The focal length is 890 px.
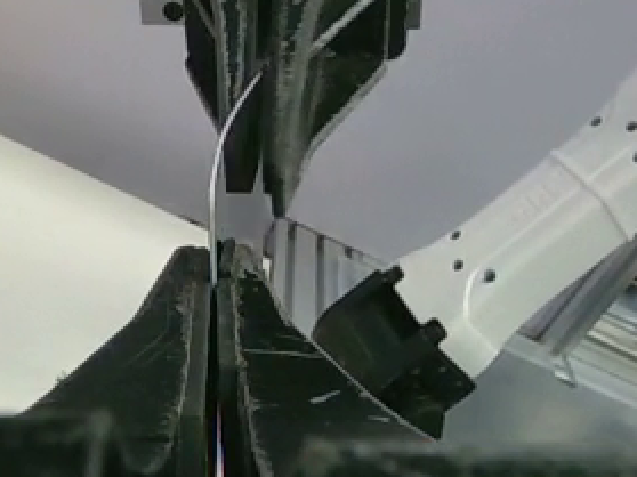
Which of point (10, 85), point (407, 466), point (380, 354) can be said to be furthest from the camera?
point (10, 85)

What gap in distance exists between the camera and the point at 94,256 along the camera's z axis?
684 mm

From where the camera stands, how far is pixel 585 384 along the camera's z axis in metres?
0.906

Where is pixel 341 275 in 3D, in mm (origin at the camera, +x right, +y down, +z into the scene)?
(19, 32, 843)

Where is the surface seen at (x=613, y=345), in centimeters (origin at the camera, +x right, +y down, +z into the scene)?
(31.1, 11.2, 100.8)

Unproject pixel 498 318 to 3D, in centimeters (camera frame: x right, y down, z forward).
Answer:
(9.9, 4.3, 51.7)

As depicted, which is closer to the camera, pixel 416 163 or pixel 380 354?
pixel 380 354

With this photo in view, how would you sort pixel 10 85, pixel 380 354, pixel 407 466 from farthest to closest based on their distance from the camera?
pixel 10 85, pixel 380 354, pixel 407 466

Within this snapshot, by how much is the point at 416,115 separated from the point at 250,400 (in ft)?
2.457

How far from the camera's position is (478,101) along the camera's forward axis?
809 millimetres

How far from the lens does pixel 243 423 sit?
0.255 ft

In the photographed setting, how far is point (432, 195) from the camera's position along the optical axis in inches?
33.89

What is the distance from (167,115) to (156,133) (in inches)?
0.88

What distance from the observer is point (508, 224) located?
51.8 centimetres

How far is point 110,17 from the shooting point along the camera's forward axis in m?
0.762

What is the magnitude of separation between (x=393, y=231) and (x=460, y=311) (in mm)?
373

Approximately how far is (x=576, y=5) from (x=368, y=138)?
21.0 centimetres

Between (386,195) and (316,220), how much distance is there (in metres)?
0.072

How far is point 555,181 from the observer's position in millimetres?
517

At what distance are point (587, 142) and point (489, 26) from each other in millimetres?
284

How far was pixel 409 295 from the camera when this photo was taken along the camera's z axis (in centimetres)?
52.9

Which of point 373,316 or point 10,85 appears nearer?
point 373,316
